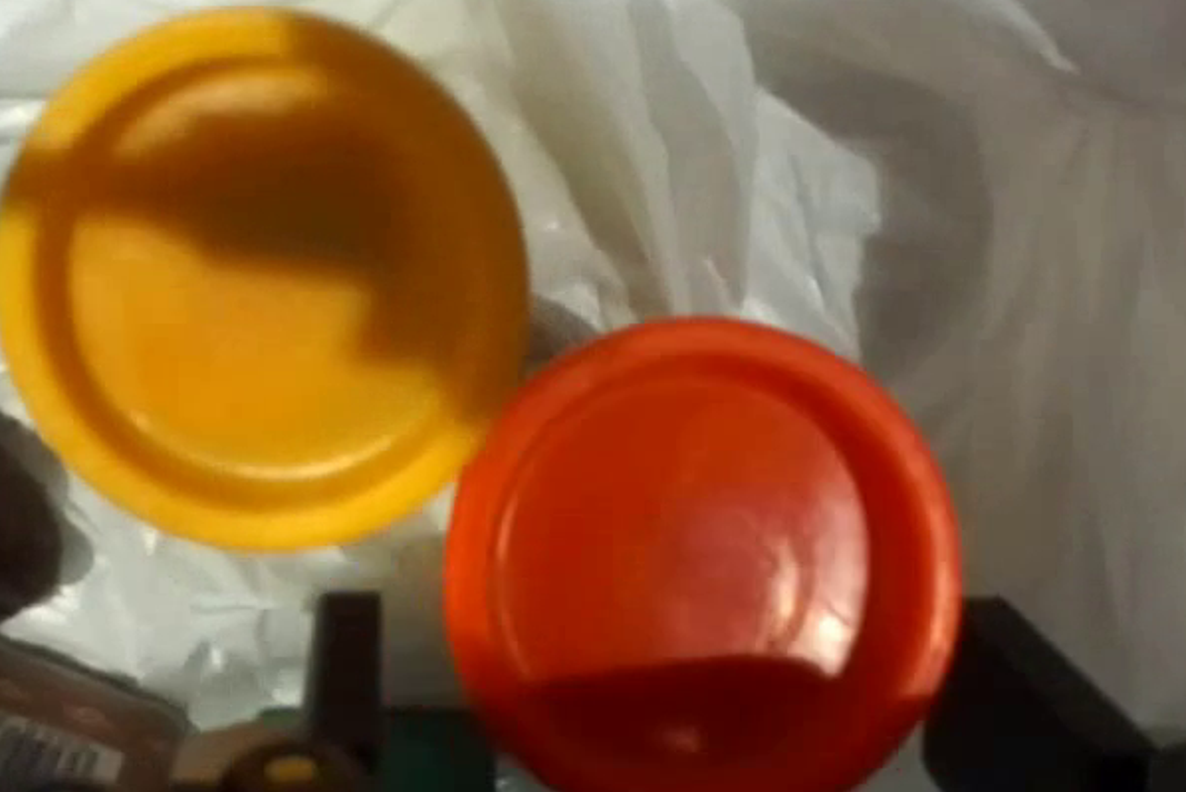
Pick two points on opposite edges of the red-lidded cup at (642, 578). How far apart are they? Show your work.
Actual size ≈ 5.1 cm
Edges: (443, 578), (960, 578)
Apparent size = 960 - 443 = 517 px
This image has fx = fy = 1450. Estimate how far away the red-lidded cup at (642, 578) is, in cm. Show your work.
Distance = focal length * actual size / apparent size = 1450 * 5.1 / 517 = 14.3 cm
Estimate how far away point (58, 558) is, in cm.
19.2
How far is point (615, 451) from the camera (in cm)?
14.4
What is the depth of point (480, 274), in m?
0.135
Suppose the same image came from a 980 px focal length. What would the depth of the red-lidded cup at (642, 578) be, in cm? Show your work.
Distance = focal length * actual size / apparent size = 980 * 5.1 / 517 = 9.7 cm
